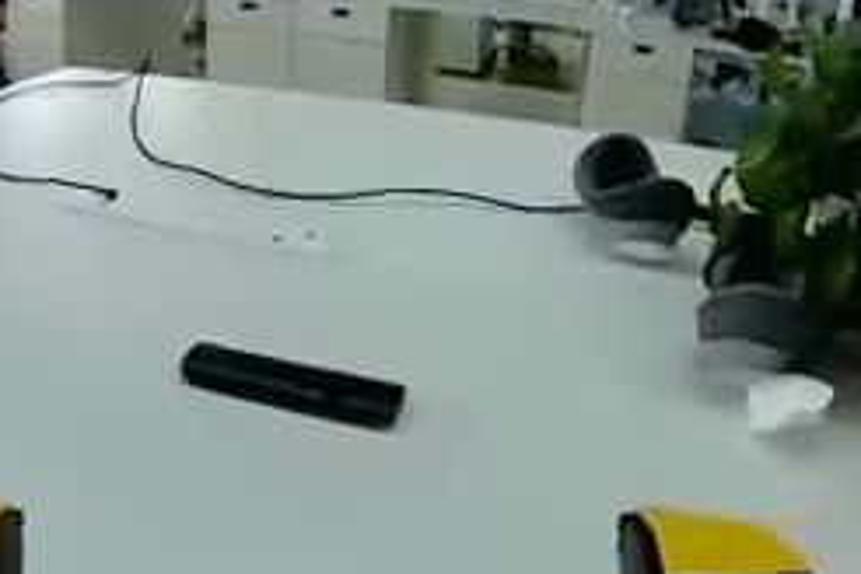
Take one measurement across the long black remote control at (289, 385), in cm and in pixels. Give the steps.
Actual span: about 15.2 cm
Edge pixels: (182, 362), (401, 410)
Span in pixels = sqrt((401 - 182)^2 + (410 - 362)^2) = 224 px
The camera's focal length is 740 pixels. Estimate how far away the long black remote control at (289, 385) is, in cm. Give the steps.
Depth = focal length * actual span / span in pixels = 740 * 15.2 / 224 = 50.2 cm
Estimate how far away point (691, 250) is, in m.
0.726
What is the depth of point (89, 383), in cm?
47.5
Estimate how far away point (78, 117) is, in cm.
108.3
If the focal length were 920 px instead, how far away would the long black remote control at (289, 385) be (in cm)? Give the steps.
Depth = focal length * actual span / span in pixels = 920 * 15.2 / 224 = 62.4 cm
